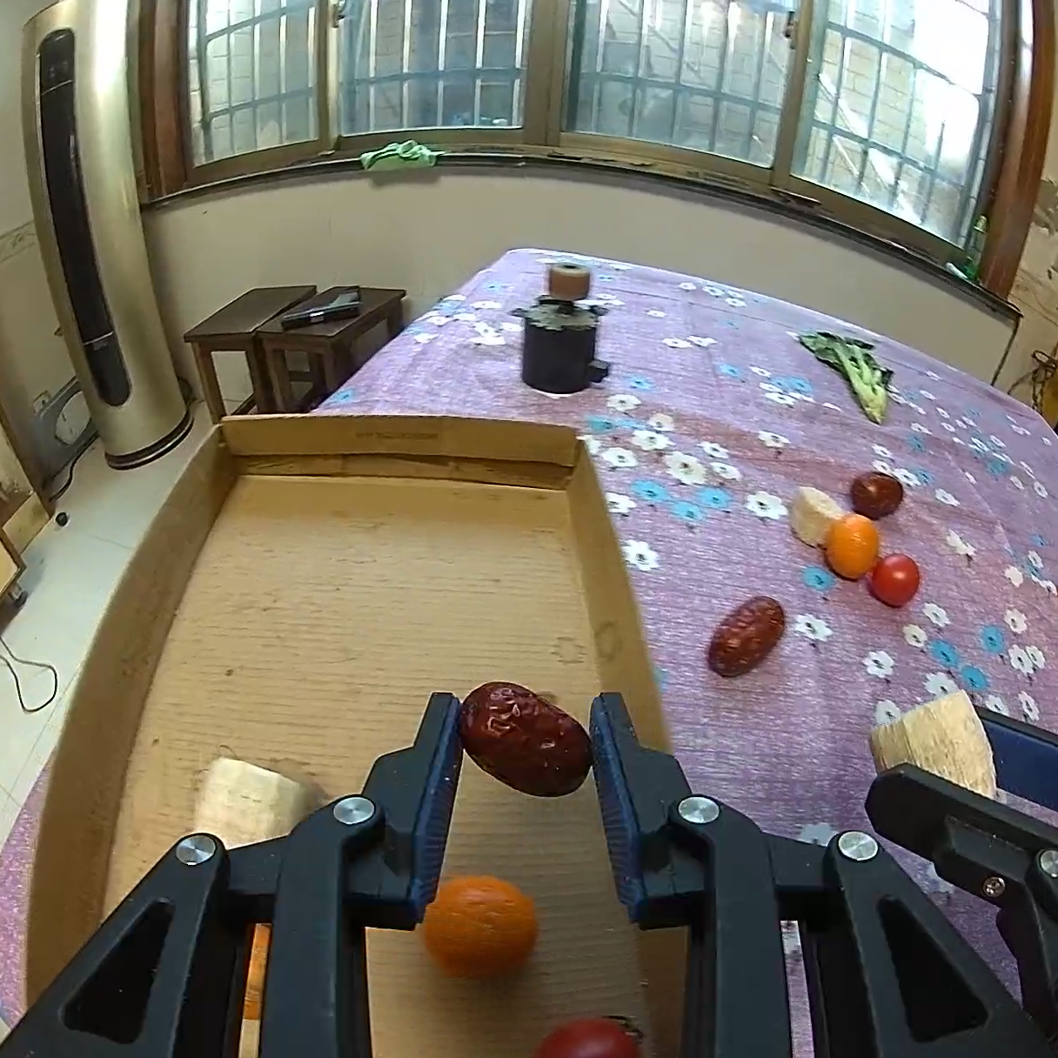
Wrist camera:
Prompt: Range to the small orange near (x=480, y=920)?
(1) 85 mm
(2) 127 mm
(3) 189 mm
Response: (2)

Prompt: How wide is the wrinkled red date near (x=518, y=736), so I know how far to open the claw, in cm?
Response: 2.0 cm

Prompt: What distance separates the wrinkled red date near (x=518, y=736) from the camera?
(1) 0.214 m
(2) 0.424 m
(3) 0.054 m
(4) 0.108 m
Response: (4)

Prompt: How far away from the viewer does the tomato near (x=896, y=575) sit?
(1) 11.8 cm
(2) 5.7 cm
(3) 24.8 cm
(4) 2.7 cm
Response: (3)

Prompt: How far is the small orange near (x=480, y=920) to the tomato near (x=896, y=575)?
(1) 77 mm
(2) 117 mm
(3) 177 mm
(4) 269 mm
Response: (4)

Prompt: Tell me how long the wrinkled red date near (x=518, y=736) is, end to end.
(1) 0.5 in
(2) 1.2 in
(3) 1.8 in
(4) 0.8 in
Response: (2)

